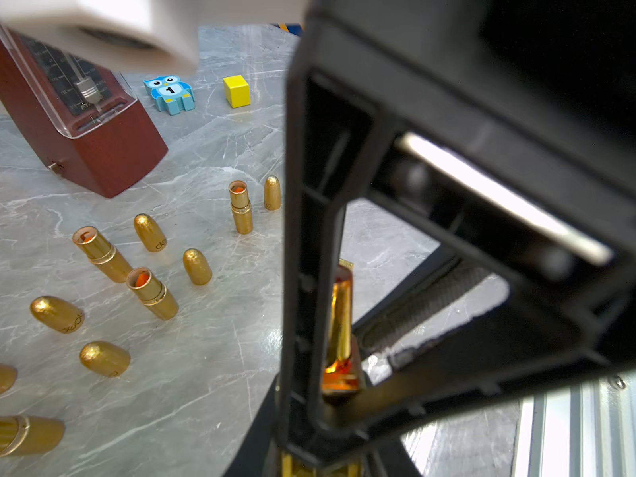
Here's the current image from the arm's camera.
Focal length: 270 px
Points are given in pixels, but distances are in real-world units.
The estimated distance from the point at x=139, y=406 to the point at x=115, y=82 is 11.0 inches.
As far as I can tell, the point at x=194, y=315 is 9.4 inches from the camera.
In the real scene, the point at x=287, y=460 and the point at x=100, y=327 are separated by 9.4 inches, point to point.
Measured in 3D, the distance from the point at x=204, y=406 to the point at x=8, y=431 is 4.0 inches.
The point at x=139, y=406 is at a depth of 7.9 inches.
In this image, the depth of the point at x=287, y=460 is roughly 2.4 inches.
The distance from the camera to the point at x=100, y=327 comes out to 8.9 inches.
